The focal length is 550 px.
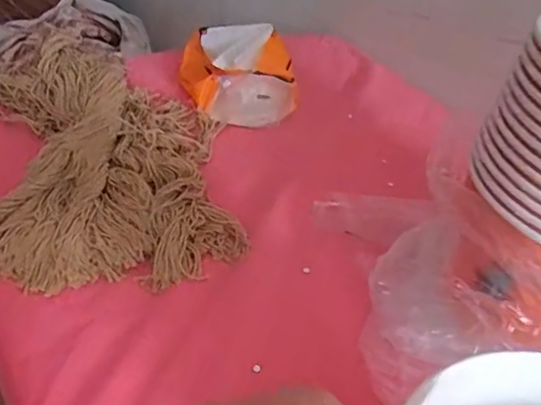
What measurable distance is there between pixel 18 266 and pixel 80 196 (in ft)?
0.24

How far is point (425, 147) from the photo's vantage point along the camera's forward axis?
64.0cm

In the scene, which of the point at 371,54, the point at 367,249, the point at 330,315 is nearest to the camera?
the point at 330,315

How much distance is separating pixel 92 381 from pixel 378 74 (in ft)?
1.89

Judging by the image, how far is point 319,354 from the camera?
411 millimetres

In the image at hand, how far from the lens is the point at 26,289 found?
41.2cm

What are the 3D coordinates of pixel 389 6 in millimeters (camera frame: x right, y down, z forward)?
(172, -284, 809)

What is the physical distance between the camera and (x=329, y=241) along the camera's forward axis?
49.8 centimetres

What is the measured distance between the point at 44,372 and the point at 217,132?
326mm

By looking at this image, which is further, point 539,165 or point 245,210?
point 245,210

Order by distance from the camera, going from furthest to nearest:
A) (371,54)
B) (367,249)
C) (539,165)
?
(371,54), (367,249), (539,165)

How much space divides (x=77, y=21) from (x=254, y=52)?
25.77 inches

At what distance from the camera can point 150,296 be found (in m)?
0.42

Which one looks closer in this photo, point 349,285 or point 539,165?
point 539,165

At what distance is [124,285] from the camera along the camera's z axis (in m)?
0.43

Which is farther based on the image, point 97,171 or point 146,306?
point 97,171

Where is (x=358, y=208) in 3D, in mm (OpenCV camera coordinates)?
(85, 6, 542)

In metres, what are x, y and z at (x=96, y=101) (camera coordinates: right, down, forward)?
(-0.172, -0.100, 0.539)

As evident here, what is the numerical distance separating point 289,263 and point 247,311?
0.205 feet

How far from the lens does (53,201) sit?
0.46m

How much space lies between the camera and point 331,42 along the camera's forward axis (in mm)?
830

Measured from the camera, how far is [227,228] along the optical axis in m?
0.48

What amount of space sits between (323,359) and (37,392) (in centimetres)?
19.9
